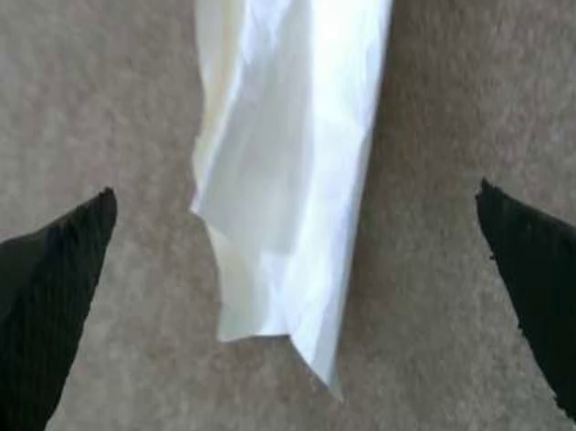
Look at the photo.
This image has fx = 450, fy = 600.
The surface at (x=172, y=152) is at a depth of 23.1cm.
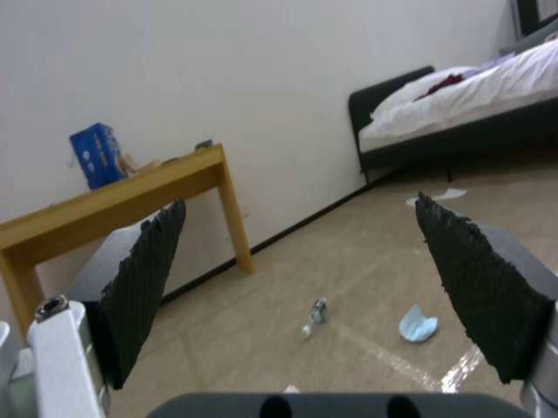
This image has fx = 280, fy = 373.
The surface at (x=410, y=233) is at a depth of 169.8cm.
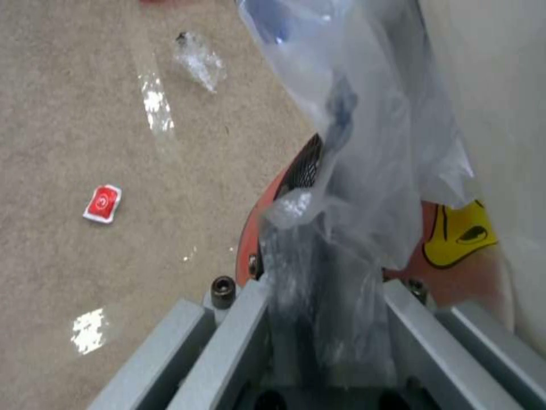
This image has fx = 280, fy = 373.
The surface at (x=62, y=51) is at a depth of 53.7cm.
